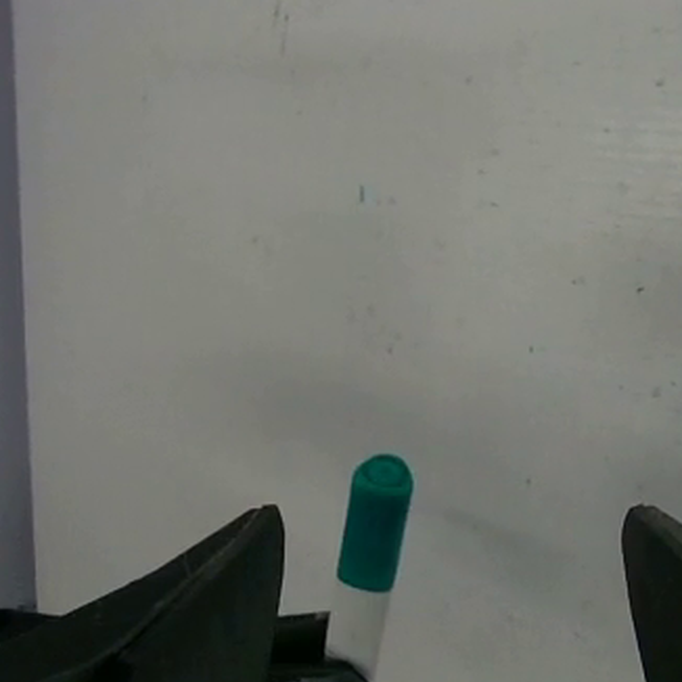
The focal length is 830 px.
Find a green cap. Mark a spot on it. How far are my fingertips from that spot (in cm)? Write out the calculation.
Where the fingertips would meet: pixel (452, 490), depth ≈ 14.9 cm
Green cap: pixel (381, 484), depth ≈ 16.4 cm
Forward = object depth - fingertip depth = 16.4 - 14.9 = 1.5 cm
Right of the fingertips ≈ -1.4 cm
Down from the fingertips ≈ 0.1 cm
Distance = sqrt(forward^2 + right^2 + down^2) = sqrt(1.5^2 + (-1.4)^2 + 0.1^2) = 2.1 cm
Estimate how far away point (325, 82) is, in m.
0.338
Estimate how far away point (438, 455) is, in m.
0.320
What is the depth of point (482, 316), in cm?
29.7
